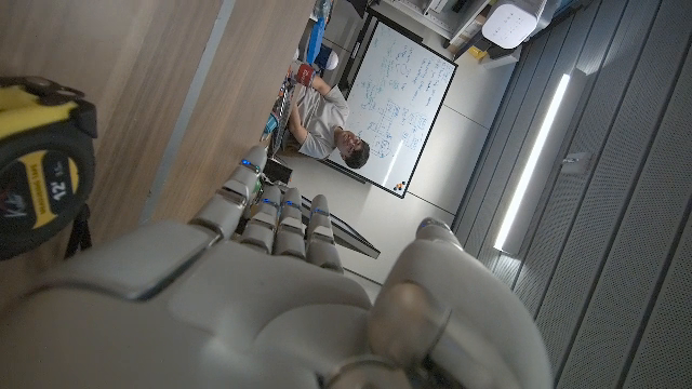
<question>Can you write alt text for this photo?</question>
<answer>A tilted view past a robotic hand shows a person seated in a room with a whiteboard covered in writing.</answer>
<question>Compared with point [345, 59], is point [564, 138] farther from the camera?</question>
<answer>no</answer>
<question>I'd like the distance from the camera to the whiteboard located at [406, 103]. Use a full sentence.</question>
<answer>From the lens, the whiteboard located at [406, 103] is about 6.4 feet away.</answer>
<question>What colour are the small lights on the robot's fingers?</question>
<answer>The small lights on the fingers are blue.</answer>
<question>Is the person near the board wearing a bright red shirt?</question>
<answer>No, the shirt is light grey.</answer>
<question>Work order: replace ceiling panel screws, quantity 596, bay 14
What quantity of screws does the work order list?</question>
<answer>596 screws</answer>
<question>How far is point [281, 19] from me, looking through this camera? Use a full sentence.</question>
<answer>Point [281, 19] sits 1.2 feet from the camera.</answer>
